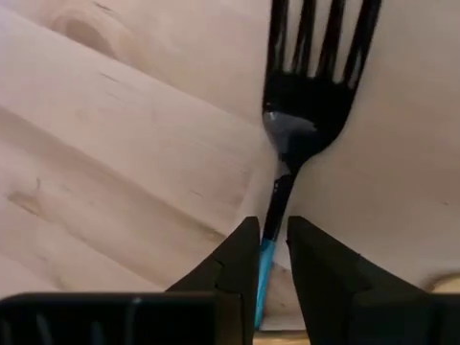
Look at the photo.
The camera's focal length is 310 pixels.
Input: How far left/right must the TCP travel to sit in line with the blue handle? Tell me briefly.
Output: About 0.5 cm left, I think.
